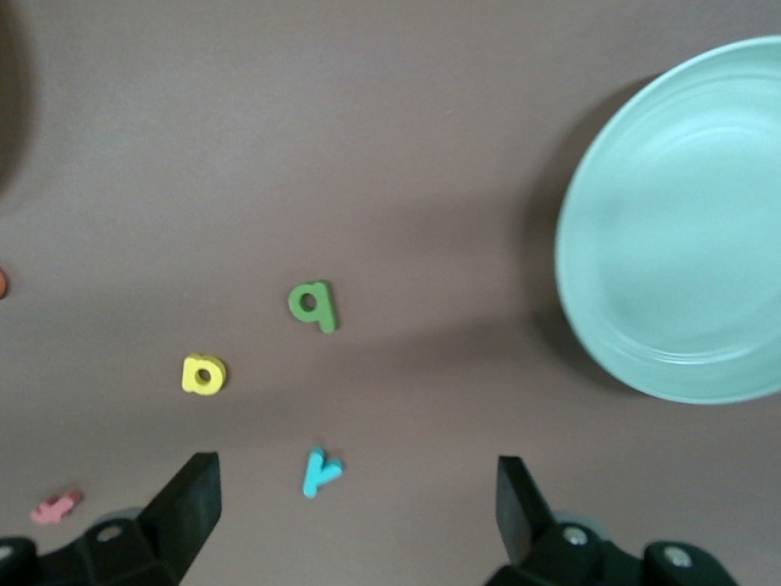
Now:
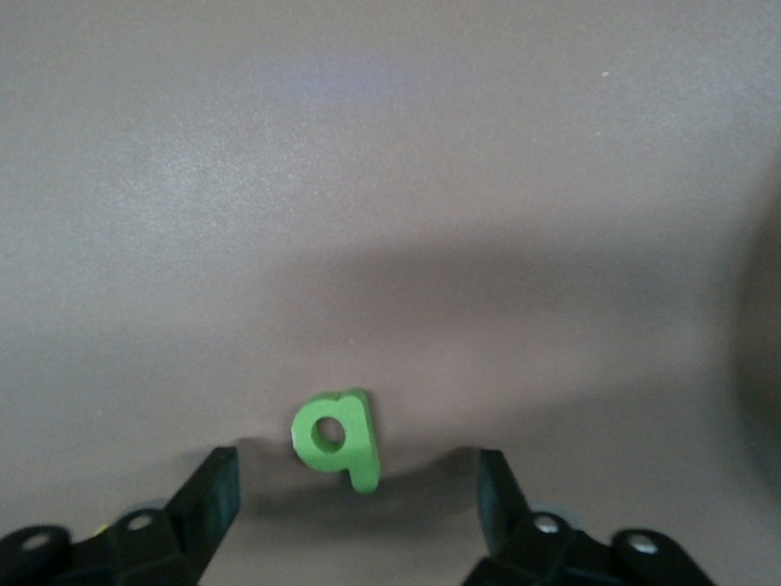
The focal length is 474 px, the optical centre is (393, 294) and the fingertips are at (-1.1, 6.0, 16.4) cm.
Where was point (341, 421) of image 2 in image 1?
[314, 296]
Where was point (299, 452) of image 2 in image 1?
[293, 311]
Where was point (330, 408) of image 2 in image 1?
[308, 289]
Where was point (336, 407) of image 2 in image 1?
[311, 288]
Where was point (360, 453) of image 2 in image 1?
[325, 312]
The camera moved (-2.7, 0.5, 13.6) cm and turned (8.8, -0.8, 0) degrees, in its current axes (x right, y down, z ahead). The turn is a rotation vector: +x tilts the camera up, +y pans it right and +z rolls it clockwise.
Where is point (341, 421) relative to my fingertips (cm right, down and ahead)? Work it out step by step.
Match in image 1: (314, 296)
Lens distortion: small
With the camera's turn undone = (314, 296) rotated by (-8.8, 0.8, 0) degrees = (320, 369)
Parallax in y = 369 - 421 = -52 px
Pixels from centre = 369 - 294 = 75 px
Depth = (focal length · move down - pixels from centre · move ahead) / parallax = (474 · 0.5 - 75 · 13.6) / (-52) = (237 - 1020) / (-52) = -783 / (-52) = 15.1 cm
Right of the camera = (x - centre x) · depth / focal length = (341 - 393) · 15.1 / 474 = -1.7 cm
Down from the camera = (y - centre y) · depth / focal length = (421 - 294) · 15.1 / 474 = 4.0 cm
From the fingertips = (right, down, depth) - fingertips = (-1.7, 4.0, 15.1) - (-1.1, 6.0, 16.4) = (-0.6, -2.0, -1.3) cm
Between the fingers? no
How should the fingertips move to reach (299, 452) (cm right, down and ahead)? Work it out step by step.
Match in image 1: (293, 311)
Lens distortion: small
With the camera's turn undone = (293, 311) rotated by (-8.8, 0.8, 0) degrees = (298, 385)
Parallax in y = 385 - 452 = -67 px
Pixels from centre = 385 - 294 = 91 px
Depth = (focal length · move down - pixels from centre · move ahead) / parallax = (474 · 0.5 - 91 · 13.6) / (-67) = (237 - 1237.6) / (-67) = -1000.6 / (-67) = 14.9 cm
Right of the camera = (x - centre x) · depth / focal length = (299 - 393) · 14.9 / 474 = -3.0 cm
Down from the camera = (y - centre y) · depth / focal length = (452 - 294) · 14.9 / 474 = 5.0 cm
From the fingertips = (right, down, depth) - fingertips = (-3.0, 5.0, 14.9) - (-1.1, 6.0, 16.4) = (-1.9, -1.0, -1.5) cm
Between the fingers? maybe
